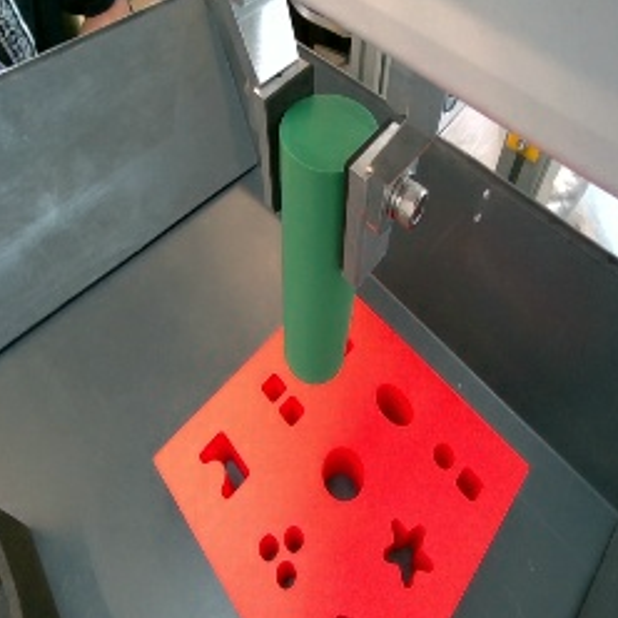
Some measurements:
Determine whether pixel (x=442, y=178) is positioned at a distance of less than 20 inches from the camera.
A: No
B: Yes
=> B
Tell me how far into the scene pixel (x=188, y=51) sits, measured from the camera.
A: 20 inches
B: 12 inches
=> A
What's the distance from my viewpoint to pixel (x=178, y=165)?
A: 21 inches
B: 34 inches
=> A
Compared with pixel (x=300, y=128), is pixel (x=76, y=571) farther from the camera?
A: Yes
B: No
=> A
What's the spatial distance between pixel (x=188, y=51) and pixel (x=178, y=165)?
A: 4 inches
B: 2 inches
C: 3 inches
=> A
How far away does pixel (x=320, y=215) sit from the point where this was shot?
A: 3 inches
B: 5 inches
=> B
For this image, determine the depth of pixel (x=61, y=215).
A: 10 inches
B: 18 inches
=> B
